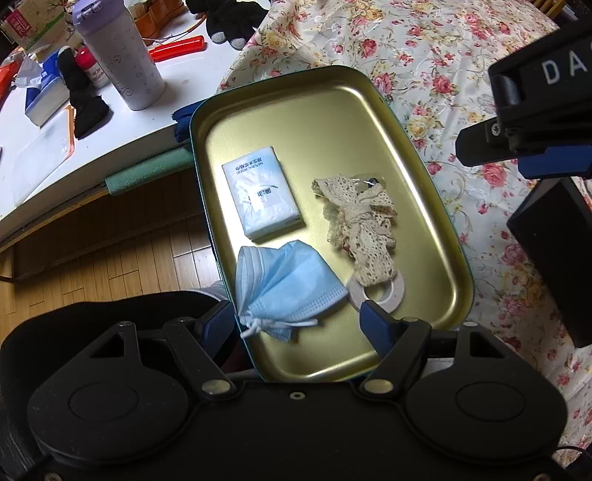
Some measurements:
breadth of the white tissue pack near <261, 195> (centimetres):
4.9
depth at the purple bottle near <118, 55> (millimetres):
203
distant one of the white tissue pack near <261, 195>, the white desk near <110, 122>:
white desk
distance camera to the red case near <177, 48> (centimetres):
31.0
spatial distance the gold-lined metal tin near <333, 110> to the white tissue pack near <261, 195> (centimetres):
13.5
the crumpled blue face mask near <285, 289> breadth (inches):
3.2
